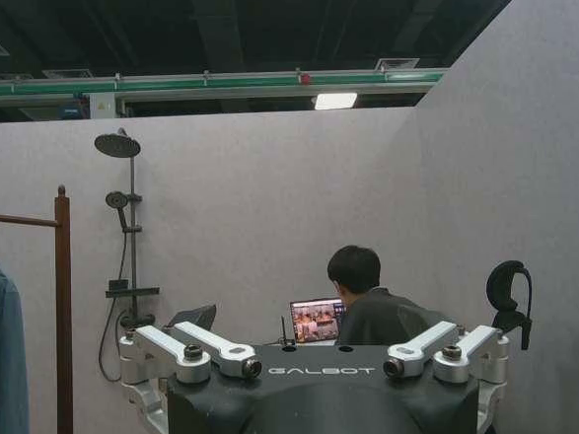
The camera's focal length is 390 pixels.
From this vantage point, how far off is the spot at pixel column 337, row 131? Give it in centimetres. I'd estimate 251.9 cm.
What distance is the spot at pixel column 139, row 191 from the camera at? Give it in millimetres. I'd estimate 2365 mm.
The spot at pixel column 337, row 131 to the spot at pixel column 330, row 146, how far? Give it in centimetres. That's roughly 11.2 cm.
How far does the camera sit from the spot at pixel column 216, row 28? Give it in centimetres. About 389.2 cm.
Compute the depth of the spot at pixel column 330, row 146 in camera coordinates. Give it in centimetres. Roughly 249.9 cm from the viewpoint.
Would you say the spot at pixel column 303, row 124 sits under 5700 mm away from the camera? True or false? true
